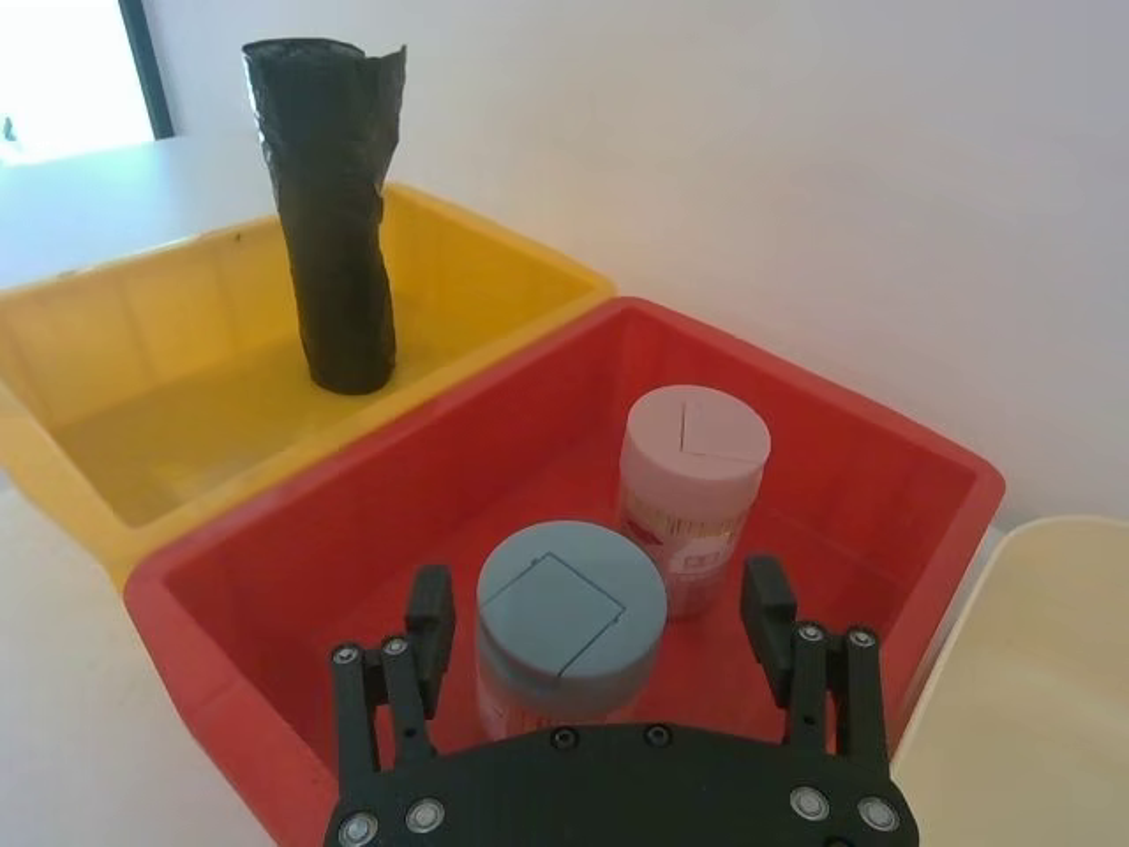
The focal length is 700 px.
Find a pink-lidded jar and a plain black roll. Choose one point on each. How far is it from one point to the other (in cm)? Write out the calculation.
Pink-lidded jar: at (692, 479), depth ≈ 21.8 cm
Plain black roll: at (344, 212), depth ≈ 29.7 cm
Offset in the image plane ≈ 17.3 cm
Depth offset = 29.7 - 21.8 = 7.9 cm
Straight-line distance = sqrt(offset in the image plane^2 + depth offset^2) = sqrt(17.3^2 + 7.9^2) = 19.0 cm
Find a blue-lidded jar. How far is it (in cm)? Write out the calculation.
Pixel: (568, 625)
Edges: (478, 621), (665, 621)
Apparent span = 665 - 478 = 187 px
Physical span ≈ 4.6 cm
Distance from the camera = focal length * physical span / apparent span = 700 * 4.6 / 187 = 17.2 cm
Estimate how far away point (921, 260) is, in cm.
30.7
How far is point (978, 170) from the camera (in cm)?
27.7
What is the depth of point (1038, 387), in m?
0.298
